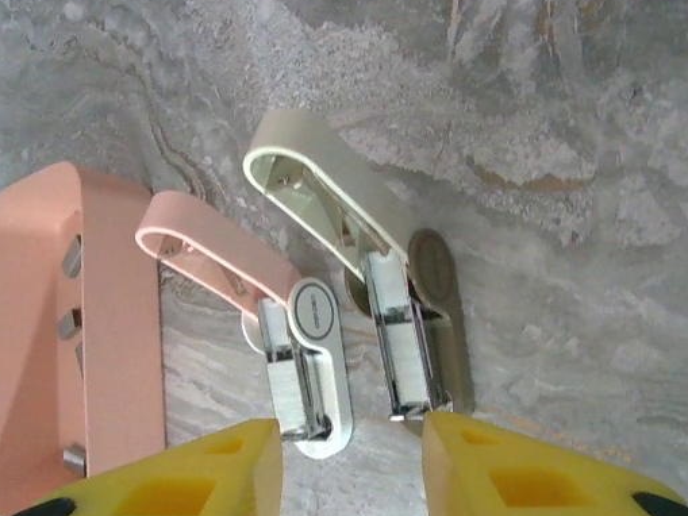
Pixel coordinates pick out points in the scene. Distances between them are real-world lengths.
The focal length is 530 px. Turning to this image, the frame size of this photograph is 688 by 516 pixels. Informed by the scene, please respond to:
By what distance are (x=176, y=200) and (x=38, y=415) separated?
24.7 centimetres

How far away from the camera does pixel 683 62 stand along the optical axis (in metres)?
0.135

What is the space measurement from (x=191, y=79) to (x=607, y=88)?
20.1 centimetres

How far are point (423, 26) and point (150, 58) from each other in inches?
6.97

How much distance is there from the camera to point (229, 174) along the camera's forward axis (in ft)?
0.810

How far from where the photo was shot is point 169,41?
281 millimetres

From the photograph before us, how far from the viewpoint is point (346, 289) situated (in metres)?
0.184

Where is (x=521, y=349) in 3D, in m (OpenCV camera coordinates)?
(0.054, 0.028, 0.161)

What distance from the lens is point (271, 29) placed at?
23.3 centimetres

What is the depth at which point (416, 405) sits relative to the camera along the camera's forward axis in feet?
0.537

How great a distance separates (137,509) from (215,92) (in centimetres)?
22.1

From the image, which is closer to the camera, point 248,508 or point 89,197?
point 248,508

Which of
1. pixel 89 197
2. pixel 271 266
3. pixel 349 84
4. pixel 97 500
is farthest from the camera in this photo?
pixel 89 197

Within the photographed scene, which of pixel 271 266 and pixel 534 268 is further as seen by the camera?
pixel 271 266

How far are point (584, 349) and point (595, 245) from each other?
0.097 ft

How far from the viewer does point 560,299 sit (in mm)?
154

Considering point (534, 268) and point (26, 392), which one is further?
point (26, 392)

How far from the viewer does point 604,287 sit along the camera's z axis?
14.7 centimetres

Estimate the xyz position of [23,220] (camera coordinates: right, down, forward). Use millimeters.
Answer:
(-204, -24, 335)

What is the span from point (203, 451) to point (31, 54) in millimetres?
425

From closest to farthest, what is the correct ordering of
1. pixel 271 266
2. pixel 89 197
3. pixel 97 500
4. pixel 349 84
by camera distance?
pixel 97 500 → pixel 271 266 → pixel 349 84 → pixel 89 197

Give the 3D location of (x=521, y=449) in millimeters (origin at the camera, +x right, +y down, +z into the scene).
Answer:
(25, 27, 76)

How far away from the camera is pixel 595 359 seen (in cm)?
14.8
